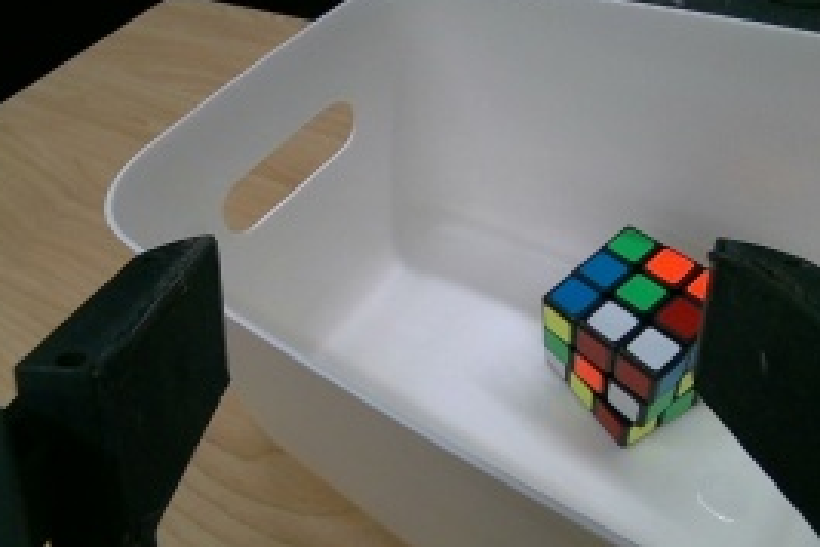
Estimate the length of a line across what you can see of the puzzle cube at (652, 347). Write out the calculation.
True span ≈ 7.5 cm
Edge pixels: (582, 262), (696, 399)
Span in pixels = √((696 - 582)² + (399 - 262)²) = 178 px
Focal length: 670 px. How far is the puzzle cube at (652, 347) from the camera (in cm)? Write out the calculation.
Distance from the camera = focal length × true span / span in pixels = 670 × 7.5 / 178 = 28.2 cm
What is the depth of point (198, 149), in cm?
25.6
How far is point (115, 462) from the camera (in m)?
0.07
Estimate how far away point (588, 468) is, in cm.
28.2
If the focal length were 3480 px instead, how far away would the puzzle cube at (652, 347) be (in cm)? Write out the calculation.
Distance from the camera = focal length × true span / span in pixels = 3480 × 7.5 / 178 = 146.6 cm
